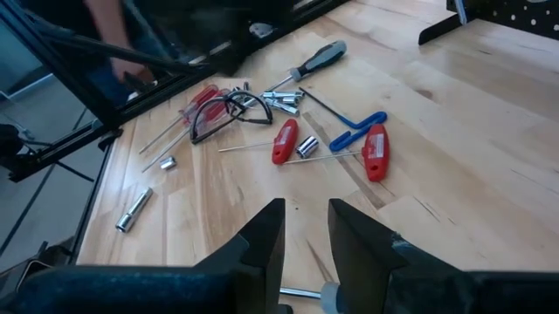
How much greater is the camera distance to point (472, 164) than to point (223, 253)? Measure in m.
About 0.187 metres
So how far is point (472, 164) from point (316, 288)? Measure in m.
About 0.176 metres
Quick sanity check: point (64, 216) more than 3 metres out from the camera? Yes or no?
No
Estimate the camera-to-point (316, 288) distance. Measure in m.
About 0.228 metres
